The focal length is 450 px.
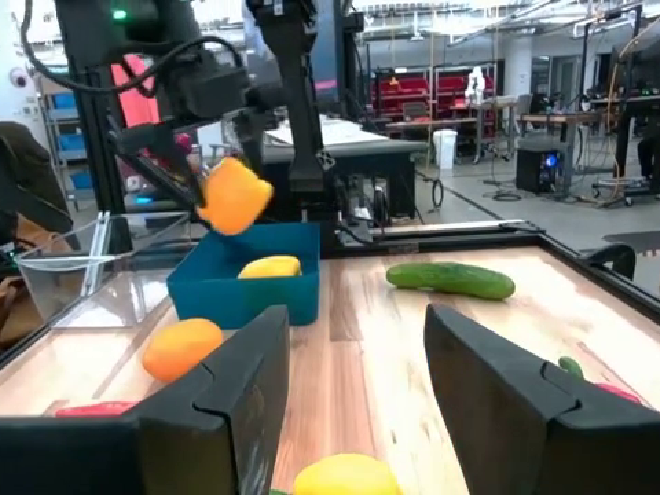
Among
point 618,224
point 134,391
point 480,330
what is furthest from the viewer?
point 618,224

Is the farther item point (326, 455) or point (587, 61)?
point (587, 61)

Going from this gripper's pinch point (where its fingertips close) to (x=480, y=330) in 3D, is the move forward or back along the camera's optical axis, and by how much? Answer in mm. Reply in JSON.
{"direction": "back", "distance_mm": 20}

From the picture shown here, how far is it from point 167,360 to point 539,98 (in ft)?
16.559

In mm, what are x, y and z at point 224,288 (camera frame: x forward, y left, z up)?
(518, 123, -48)

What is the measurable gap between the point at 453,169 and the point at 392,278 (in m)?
4.627

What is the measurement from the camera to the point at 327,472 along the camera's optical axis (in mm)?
265

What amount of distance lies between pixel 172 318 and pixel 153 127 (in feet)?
0.875

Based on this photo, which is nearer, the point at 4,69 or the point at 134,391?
the point at 134,391

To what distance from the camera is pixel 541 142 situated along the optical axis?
14.370 feet

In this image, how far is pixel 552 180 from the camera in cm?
439.2

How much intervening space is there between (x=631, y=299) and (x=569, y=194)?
14.392ft

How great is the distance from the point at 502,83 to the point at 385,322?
15.910 feet

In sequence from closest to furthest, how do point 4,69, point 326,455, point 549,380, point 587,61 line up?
point 549,380
point 326,455
point 4,69
point 587,61

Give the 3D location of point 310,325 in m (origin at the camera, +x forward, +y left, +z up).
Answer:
(0.544, 0.025, -0.095)

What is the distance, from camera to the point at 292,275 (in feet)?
1.760

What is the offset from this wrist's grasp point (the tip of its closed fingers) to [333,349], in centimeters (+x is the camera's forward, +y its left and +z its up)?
(37.4, 0.4, -9.2)

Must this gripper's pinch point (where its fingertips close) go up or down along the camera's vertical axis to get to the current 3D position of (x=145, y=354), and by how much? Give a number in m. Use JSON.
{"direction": "down", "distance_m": 0.083}

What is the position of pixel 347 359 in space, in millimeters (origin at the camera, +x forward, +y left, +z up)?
(463, -18, -117)

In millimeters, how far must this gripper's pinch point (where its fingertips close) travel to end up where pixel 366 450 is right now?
266

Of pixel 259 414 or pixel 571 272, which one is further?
pixel 571 272

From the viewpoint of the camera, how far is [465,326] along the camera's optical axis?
0.091 meters

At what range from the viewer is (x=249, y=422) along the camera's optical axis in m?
0.069

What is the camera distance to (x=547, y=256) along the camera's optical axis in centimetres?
72.2

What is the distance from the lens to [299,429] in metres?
0.363

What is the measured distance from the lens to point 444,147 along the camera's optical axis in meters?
4.751

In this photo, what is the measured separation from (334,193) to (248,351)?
67.1 cm
